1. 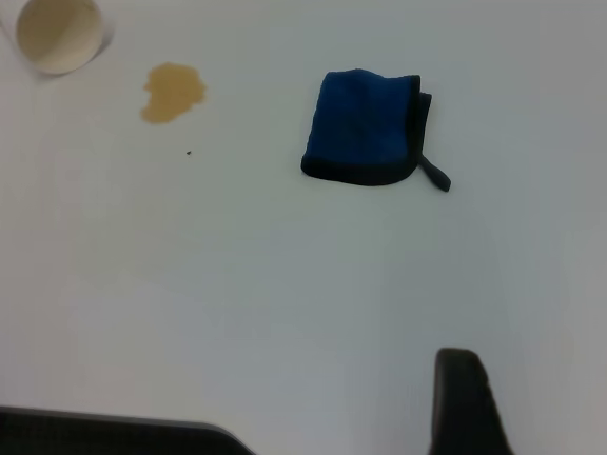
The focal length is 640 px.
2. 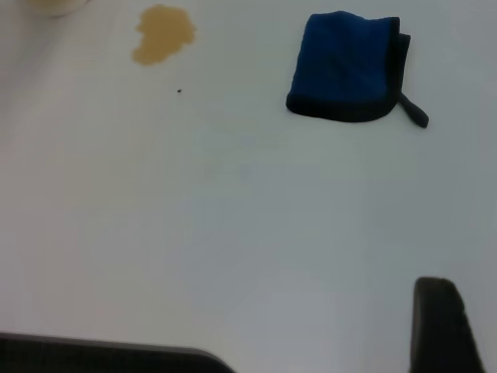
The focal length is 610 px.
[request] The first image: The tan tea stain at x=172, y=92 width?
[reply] My estimate is 2.4 inches.
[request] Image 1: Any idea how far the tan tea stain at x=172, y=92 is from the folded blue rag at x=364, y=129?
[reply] Straight line: 7.9 inches.
